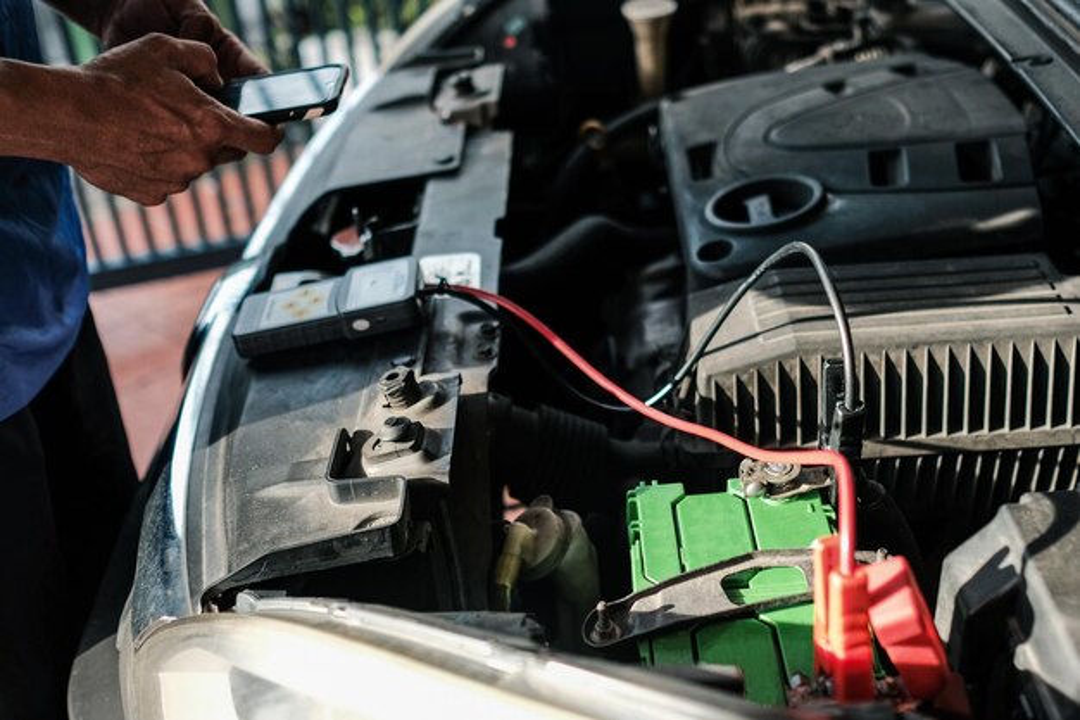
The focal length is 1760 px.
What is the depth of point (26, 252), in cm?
176.2
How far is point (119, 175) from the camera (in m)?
1.624
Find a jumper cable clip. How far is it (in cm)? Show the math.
Position in the image: (880, 615)
Endpoints: (815, 543), (927, 698)
Span in pixels = sqrt((927 - 815)^2 + (698 - 543)^2) = 191 px
True span: about 14.0 cm
Distance = focal length * true span / span in pixels = 1760 * 14.0 / 191 = 129.0 cm
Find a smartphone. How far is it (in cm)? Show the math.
Position in the image: (287, 94)
Endpoints: (218, 99), (344, 87)
Span in pixels = sqrt((344 - 218)^2 + (99 - 87)^2) = 127 px
True span: about 12.6 cm
Distance = focal length * true span / span in pixels = 1760 * 12.6 / 127 = 174.6 cm
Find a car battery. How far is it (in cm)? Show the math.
Position in the image: (716, 541)
Endpoints: (675, 484), (785, 701)
Span in pixels = sqrt((785 - 675)^2 + (701 - 484)^2) = 243 px
True span: about 21.0 cm
Distance = focal length * true span / span in pixels = 1760 * 21.0 / 243 = 152.1 cm
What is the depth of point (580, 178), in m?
2.375
